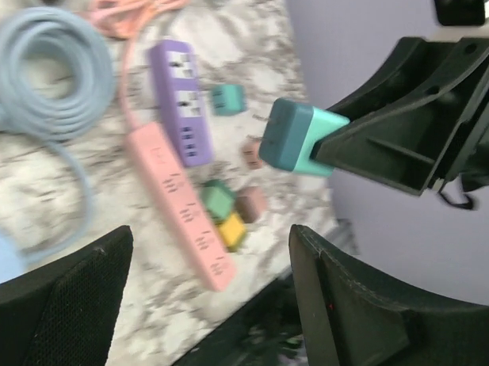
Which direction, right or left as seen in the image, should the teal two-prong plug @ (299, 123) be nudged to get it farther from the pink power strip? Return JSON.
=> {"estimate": "right"}
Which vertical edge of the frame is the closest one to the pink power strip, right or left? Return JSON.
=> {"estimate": "left"}
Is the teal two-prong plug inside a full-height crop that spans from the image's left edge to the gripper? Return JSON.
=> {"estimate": "no"}
